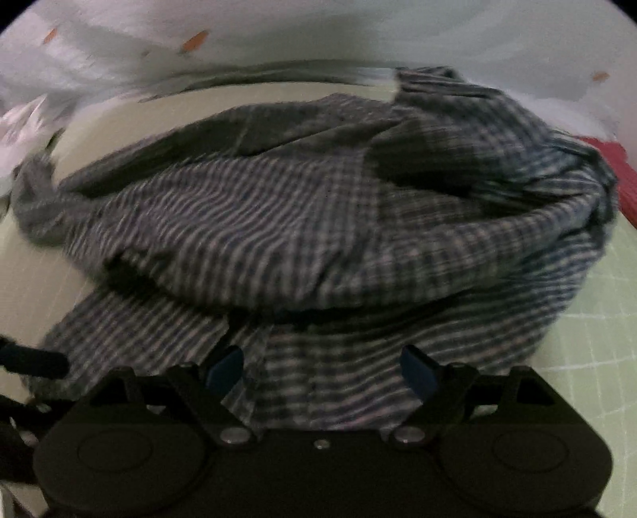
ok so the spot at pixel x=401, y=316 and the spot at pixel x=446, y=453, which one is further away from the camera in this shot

The spot at pixel x=401, y=316

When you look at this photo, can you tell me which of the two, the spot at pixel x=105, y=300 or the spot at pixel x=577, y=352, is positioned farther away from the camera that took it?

The spot at pixel x=105, y=300

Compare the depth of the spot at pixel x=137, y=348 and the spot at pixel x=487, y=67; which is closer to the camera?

The spot at pixel x=137, y=348

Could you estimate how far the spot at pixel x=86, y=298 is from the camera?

7.2 in

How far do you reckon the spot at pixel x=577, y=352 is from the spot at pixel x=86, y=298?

15.0 in

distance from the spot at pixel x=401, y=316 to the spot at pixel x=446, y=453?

4.9 in

